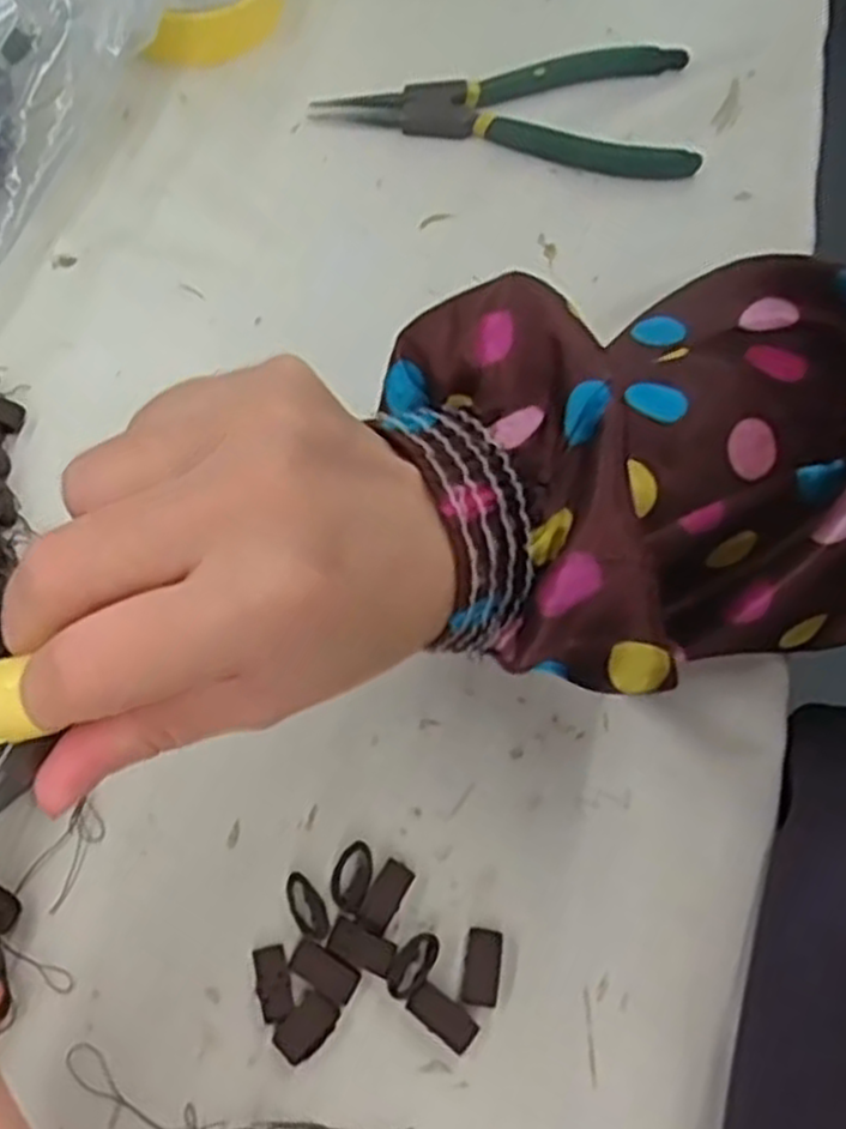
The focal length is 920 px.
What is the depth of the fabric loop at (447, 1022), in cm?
26.7
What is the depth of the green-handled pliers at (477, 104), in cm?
42.1
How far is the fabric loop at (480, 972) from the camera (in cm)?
27.4
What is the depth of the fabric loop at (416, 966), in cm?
27.3
